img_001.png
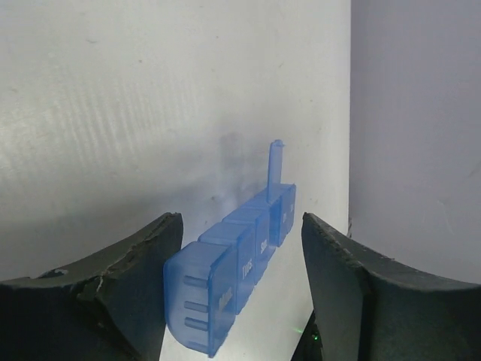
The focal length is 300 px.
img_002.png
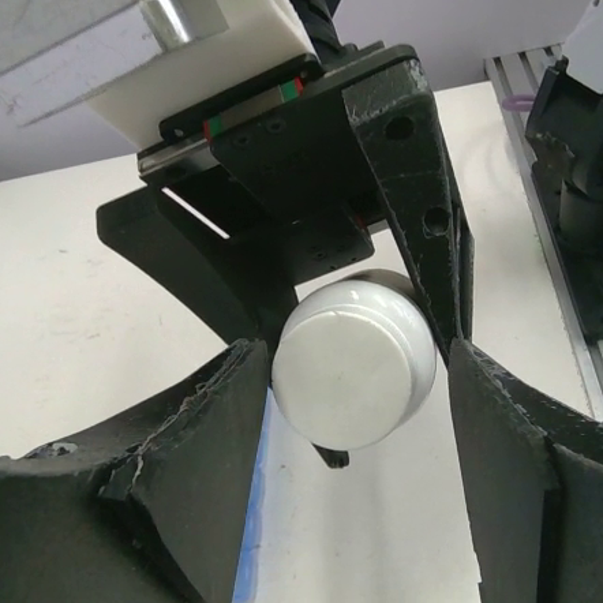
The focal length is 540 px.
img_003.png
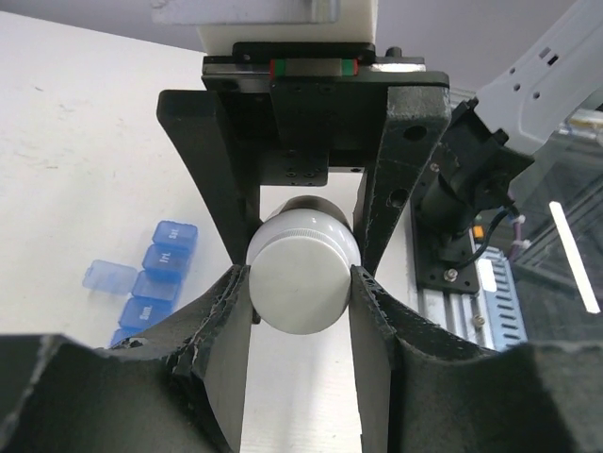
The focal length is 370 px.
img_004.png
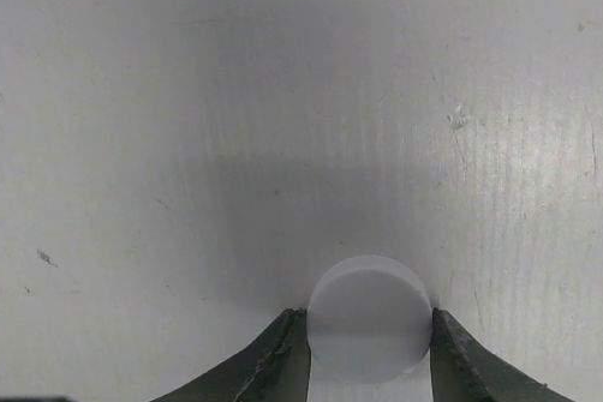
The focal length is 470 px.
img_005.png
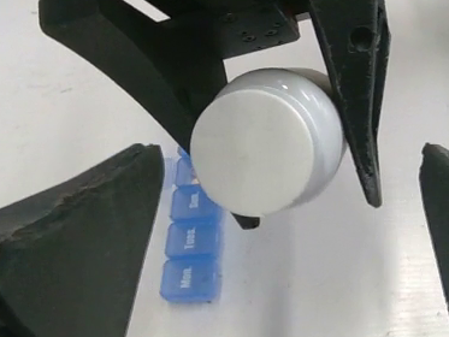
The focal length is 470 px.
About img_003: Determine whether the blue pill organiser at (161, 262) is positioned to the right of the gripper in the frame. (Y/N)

N

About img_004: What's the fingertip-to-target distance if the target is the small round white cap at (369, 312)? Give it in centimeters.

It's 1.2 cm.

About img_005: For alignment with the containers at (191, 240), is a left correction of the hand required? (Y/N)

Y

